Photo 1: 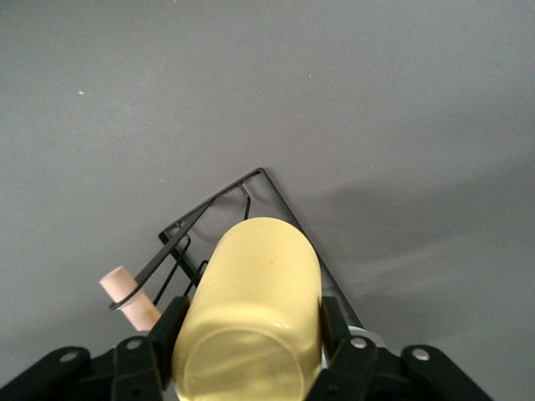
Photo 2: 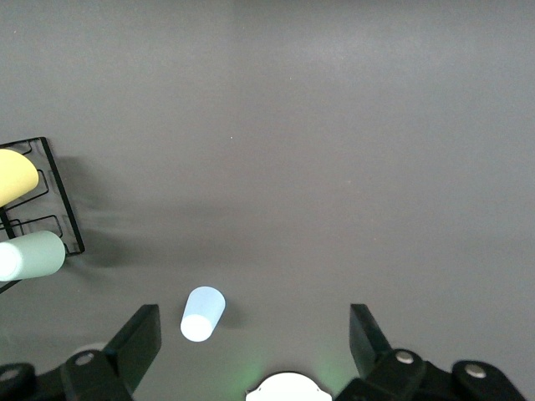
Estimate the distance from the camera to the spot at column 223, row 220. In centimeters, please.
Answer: 60.6 cm.
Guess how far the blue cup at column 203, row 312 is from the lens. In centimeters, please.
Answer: 58.1 cm.
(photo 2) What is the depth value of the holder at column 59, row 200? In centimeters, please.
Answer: 60.5 cm.
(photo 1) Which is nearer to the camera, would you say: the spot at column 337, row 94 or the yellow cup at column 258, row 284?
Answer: The yellow cup at column 258, row 284.
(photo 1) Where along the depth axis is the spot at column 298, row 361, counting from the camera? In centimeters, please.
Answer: 11.3 cm.
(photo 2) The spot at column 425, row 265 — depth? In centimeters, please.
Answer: 62.1 cm.
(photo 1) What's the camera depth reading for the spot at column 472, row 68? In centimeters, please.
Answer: 28.3 cm.
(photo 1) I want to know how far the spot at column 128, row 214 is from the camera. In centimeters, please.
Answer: 34.4 cm.
